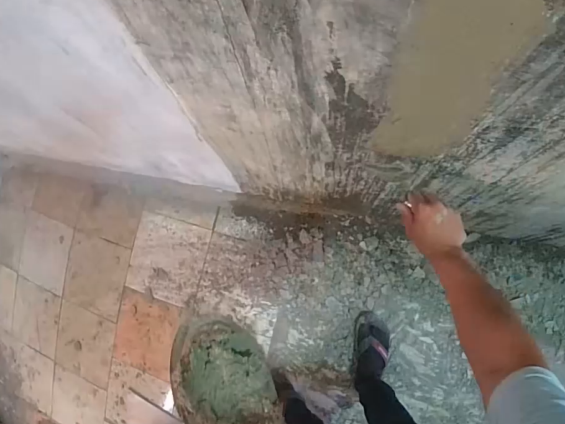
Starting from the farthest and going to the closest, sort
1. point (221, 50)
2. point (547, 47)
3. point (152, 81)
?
point (152, 81)
point (221, 50)
point (547, 47)

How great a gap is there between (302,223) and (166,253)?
0.508m

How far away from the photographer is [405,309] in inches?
47.52

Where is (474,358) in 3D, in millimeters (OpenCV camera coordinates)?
(245, 192, 426)

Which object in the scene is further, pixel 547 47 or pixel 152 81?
pixel 152 81

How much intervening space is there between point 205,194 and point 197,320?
0.947 m

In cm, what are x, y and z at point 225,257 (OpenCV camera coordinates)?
(-20.1, 15.5, 131.6)

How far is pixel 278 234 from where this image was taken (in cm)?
129.5

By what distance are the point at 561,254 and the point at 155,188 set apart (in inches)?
59.04

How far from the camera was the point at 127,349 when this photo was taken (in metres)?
1.328

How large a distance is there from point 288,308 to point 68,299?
92.0 centimetres

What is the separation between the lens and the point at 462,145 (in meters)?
0.560

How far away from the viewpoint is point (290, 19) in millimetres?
359

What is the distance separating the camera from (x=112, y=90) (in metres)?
0.622

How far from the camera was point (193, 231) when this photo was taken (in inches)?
52.41

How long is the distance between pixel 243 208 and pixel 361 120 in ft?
2.605

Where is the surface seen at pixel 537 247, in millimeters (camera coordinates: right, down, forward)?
(902, 124, 1137)

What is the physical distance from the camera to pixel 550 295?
110.7cm

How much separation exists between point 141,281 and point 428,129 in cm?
116.1

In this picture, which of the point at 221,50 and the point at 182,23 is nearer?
the point at 182,23

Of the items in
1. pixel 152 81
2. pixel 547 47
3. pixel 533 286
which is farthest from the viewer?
pixel 533 286

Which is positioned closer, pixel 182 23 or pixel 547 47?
pixel 547 47

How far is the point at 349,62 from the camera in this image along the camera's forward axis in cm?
41.6
